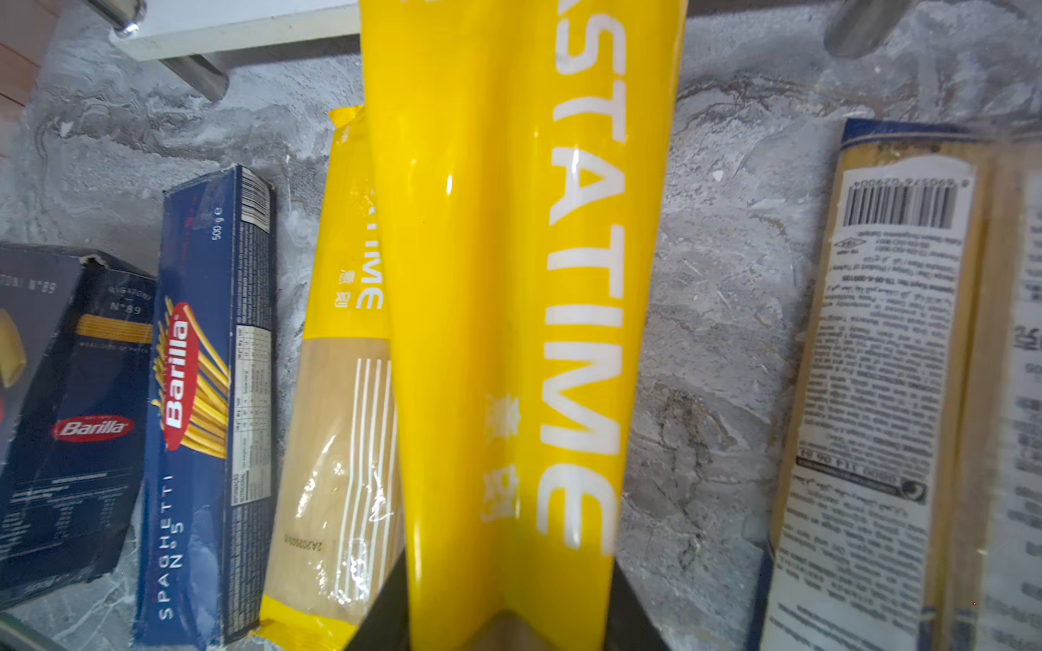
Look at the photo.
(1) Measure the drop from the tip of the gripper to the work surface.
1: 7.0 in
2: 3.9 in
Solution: 2
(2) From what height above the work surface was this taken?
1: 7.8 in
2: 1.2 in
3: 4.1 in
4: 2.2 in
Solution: 1
